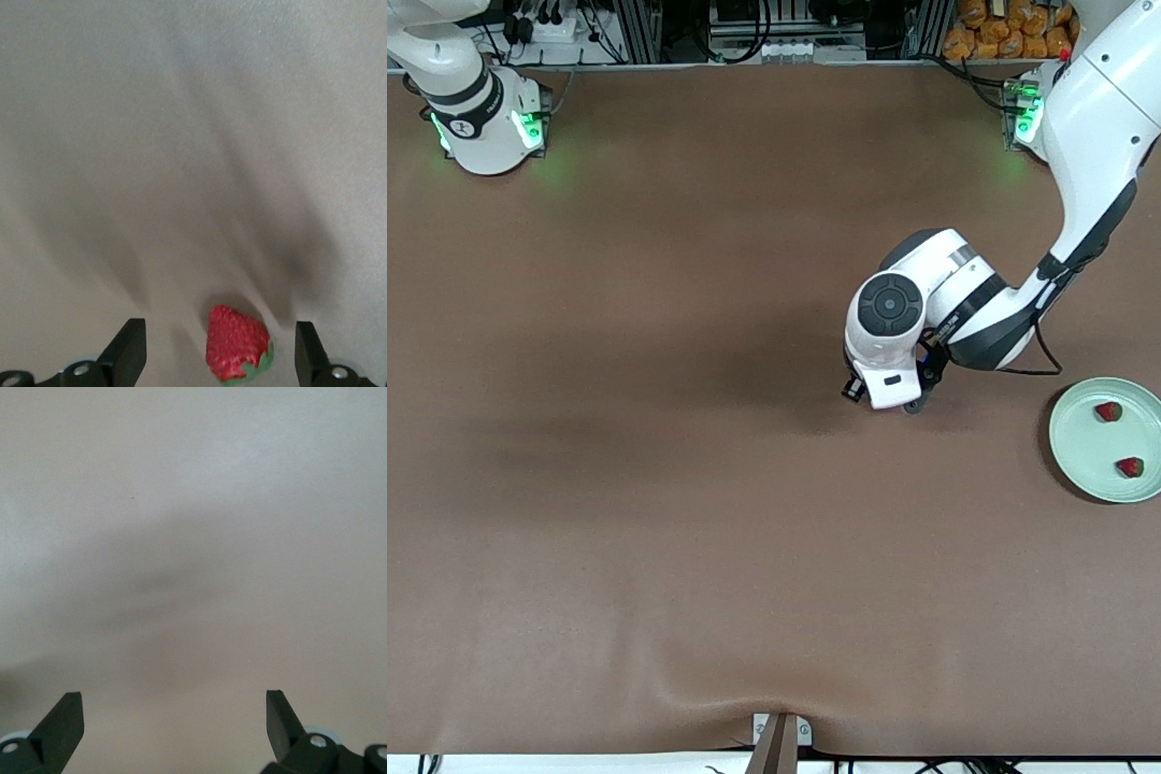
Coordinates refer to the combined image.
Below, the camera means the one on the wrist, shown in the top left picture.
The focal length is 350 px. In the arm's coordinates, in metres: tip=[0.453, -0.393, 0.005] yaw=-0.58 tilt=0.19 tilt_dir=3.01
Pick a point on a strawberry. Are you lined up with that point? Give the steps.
Strawberry: pixel (237, 343)
Going straight down, the gripper lands at: (220, 347)
Error right in the image ≈ 0.009 m
Error up in the image ≈ 0.007 m
Image right, in the arm's axes = (cos(yaw), sin(yaw)) = (cos(-0.58), sin(-0.58)) = (0.836, -0.548)
Image up, in the arm's axes = (-sin(yaw), cos(yaw)) = (0.548, 0.836)
Move = error right × image right + error up × image up = 0.009 × (0.836, -0.548) + 0.007 × (0.548, 0.836) = (0.011, 0.001) m
Target = tip + move = (0.453, -0.393) + (0.011, 0.001) = (0.464, -0.392) m
Length of the move = √(0.011² + 0.001²) = 0.011 m
Lined up (within 0.02 m)? 0.011 < 0.02, so yes
